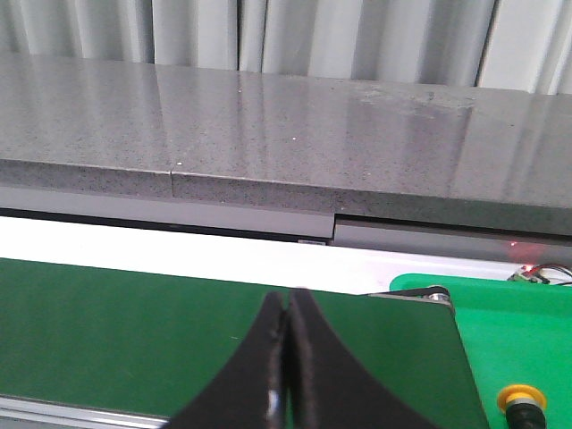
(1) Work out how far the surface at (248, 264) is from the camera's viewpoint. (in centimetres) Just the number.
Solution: 57.1
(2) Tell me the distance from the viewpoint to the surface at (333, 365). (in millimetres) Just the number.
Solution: 78
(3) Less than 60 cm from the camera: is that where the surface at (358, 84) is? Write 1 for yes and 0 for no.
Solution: 0
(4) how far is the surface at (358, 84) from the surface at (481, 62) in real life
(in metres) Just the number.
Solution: 0.317
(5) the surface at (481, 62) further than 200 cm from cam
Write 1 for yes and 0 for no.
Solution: 0
